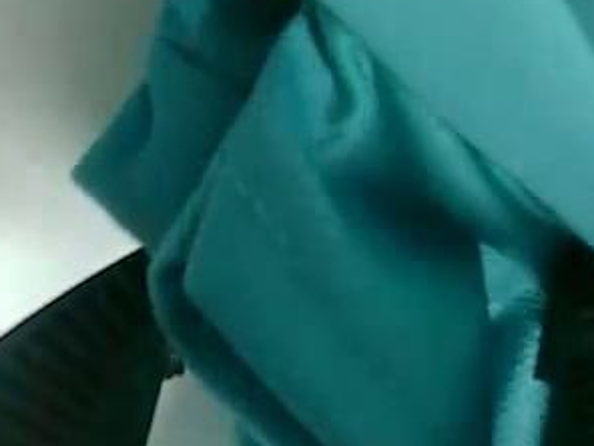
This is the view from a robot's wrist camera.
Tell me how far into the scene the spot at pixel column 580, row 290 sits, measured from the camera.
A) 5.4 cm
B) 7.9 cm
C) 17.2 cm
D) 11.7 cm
D) 11.7 cm

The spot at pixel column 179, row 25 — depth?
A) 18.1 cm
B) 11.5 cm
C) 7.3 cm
B) 11.5 cm

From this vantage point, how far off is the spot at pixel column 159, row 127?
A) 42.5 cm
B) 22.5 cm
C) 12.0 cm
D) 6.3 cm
C) 12.0 cm

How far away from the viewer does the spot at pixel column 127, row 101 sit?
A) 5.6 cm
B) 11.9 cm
B) 11.9 cm

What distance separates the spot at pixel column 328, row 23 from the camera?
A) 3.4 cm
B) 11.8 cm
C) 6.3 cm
B) 11.8 cm

